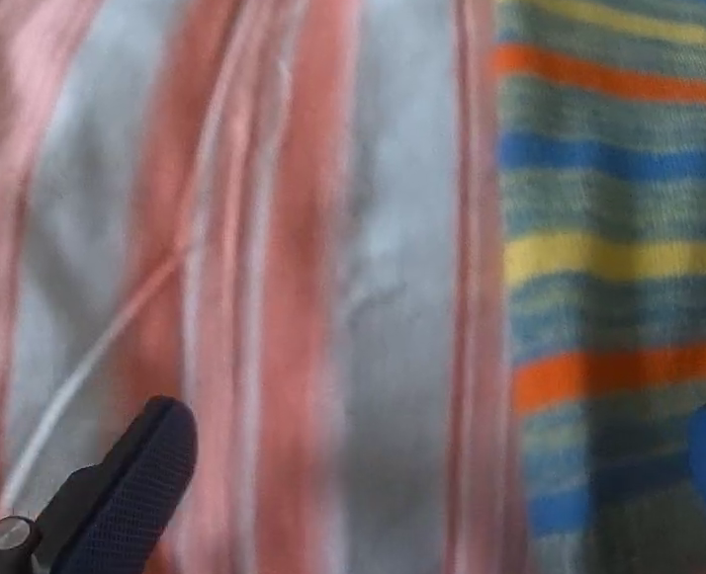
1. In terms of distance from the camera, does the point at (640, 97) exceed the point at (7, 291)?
Yes.
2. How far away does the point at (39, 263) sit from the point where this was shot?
12 centimeters.
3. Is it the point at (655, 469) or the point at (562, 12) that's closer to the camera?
The point at (655, 469).
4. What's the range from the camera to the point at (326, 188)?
13 centimeters.
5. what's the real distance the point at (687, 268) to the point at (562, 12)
8 centimeters.
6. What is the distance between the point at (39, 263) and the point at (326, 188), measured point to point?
7 centimeters.
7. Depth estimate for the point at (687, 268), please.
13 centimeters.
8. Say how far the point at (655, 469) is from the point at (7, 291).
15 centimeters.
